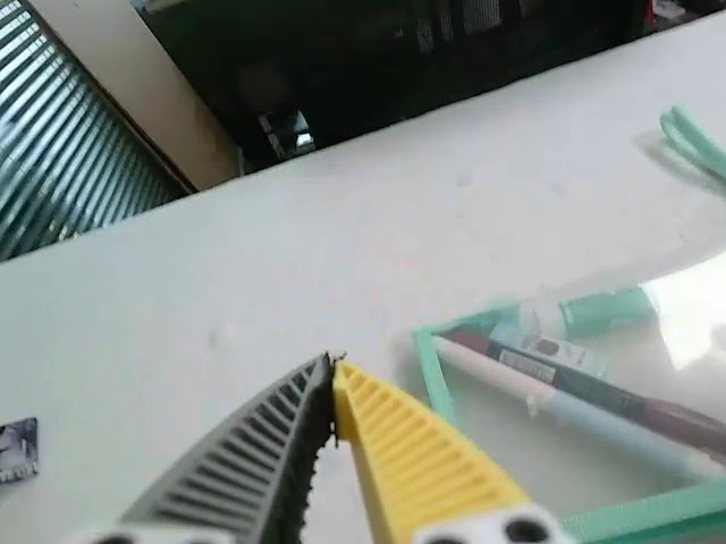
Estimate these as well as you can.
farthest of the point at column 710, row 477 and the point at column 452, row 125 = the point at column 452, row 125
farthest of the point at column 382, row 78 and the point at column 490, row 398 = the point at column 382, row 78
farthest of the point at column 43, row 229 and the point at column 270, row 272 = the point at column 43, row 229
